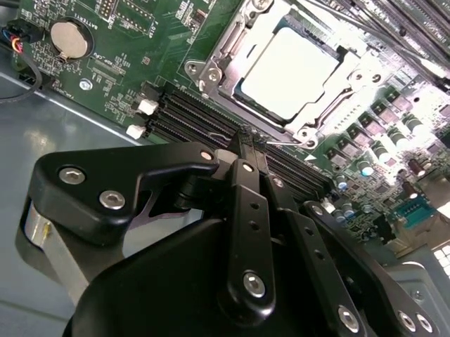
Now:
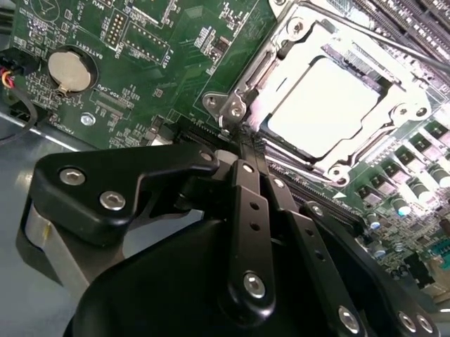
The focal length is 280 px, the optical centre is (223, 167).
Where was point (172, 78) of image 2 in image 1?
[158, 47]
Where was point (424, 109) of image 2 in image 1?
[378, 75]
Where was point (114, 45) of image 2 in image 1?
[107, 17]
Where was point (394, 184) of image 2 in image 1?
[358, 147]
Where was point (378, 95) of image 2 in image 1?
[337, 62]
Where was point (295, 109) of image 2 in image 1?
[264, 74]
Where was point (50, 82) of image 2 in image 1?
[52, 50]
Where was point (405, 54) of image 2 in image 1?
[357, 25]
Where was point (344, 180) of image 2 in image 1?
[313, 143]
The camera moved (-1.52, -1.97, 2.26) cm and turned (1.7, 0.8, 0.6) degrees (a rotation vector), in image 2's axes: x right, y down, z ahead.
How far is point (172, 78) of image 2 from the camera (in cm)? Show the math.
In image 1: (158, 47)
Lens distortion: small
With the camera's turn undone = (158, 47) rotated by (-1.7, -0.8, -0.6) degrees = (153, 57)
Shift in y = 57 - 78 = -21 px
Pixels from centre = 57 - 167 = -110 px
Depth = (focal length · move down - pixels from centre · move ahead) / shift = (280 · (-1.97) - (-110) · 2.26) / (-21) = (-551.6 - (-248.6)) / (-21) = -303 / (-21) = 14.4 cm
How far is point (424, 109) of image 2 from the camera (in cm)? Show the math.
In image 1: (378, 75)
Lens distortion: small
With the camera's turn undone = (378, 75) rotated by (-1.7, -0.8, -0.6) degrees = (371, 83)
Shift in x = 371 - 424 = -53 px
Pixels from centre = 371 - 223 = 148 px
Depth = (focal length · move right - pixels from centre · move ahead) / shift = (280 · (-1.52) - 148 · 2.26) / (-53) = (-425.6 - 334.48) / (-53) = -760.08 / (-53) = 14.3 cm
